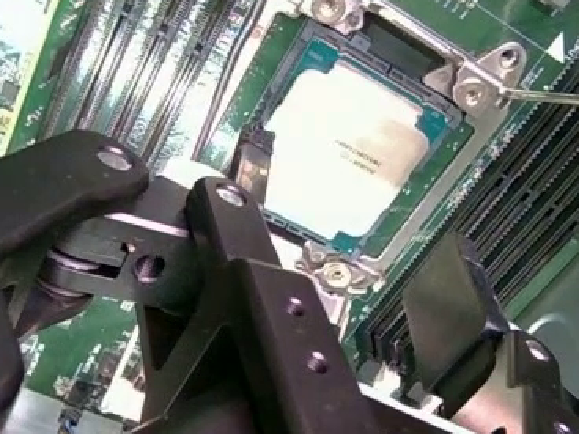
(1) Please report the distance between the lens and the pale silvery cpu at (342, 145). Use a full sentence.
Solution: The estimated depth of the pale silvery cpu at (342, 145) from the camera is 17.7 centimeters.
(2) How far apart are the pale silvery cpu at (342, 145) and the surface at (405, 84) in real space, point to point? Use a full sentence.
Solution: Between the pale silvery cpu at (342, 145) and the surface at (405, 84), the distance is 2.4 centimeters.
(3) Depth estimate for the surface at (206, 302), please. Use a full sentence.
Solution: The z-distance from the camera to the surface at (206, 302) is 9.7 centimeters.
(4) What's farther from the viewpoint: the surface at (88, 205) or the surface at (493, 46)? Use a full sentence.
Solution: Between the surface at (88, 205) and the surface at (493, 46), the object deeper in the scene is the surface at (493, 46).
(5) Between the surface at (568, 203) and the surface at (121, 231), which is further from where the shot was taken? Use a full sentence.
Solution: Measured from the camera, the farther of the surface at (121, 231) and the surface at (568, 203) is the surface at (568, 203).
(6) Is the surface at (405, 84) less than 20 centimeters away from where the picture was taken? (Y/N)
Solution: Y.
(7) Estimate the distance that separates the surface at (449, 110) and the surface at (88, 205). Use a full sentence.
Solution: The distance from the surface at (449, 110) to the surface at (88, 205) is 11.6 centimeters.
